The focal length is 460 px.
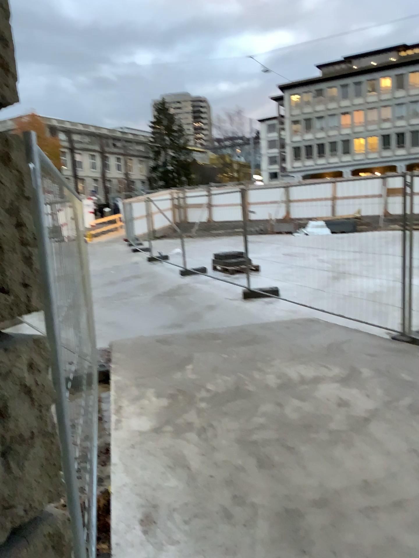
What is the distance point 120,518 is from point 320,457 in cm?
118

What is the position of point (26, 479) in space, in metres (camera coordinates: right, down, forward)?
(-0.46, 0.52, 1.16)

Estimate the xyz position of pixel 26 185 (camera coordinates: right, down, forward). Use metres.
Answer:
(-0.44, -0.21, 1.12)

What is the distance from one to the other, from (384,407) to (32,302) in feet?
9.59

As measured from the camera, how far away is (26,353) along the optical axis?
113 centimetres

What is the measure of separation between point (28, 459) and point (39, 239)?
0.57 m

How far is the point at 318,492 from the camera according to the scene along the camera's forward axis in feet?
7.70

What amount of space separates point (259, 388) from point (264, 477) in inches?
55.2

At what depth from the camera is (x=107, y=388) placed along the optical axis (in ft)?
14.0

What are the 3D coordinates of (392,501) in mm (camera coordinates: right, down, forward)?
(887, 1101, 2230)

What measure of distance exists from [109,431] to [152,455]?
589mm

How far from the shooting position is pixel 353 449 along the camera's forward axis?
2.77m

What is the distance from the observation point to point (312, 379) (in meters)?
4.02

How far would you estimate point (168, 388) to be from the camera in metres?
4.07

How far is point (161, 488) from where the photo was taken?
246 cm

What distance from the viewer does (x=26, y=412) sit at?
1148mm

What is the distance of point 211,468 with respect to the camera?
8.61 feet
